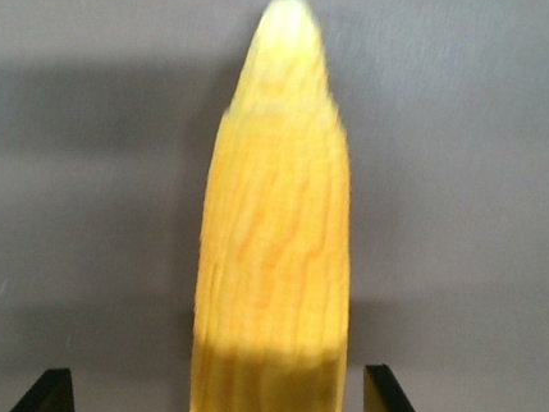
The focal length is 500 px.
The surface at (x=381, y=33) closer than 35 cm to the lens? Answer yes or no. Yes.
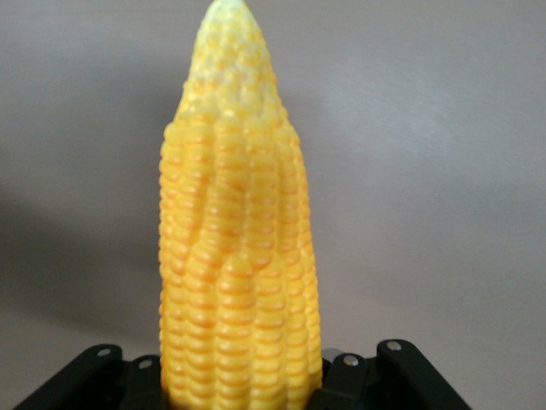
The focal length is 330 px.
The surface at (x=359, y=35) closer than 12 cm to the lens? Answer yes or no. No.
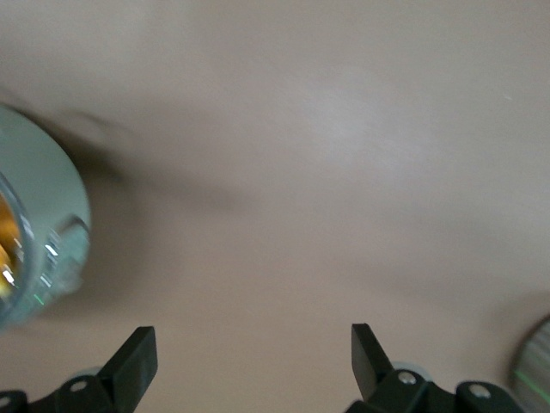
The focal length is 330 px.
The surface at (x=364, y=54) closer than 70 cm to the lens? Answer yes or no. Yes.
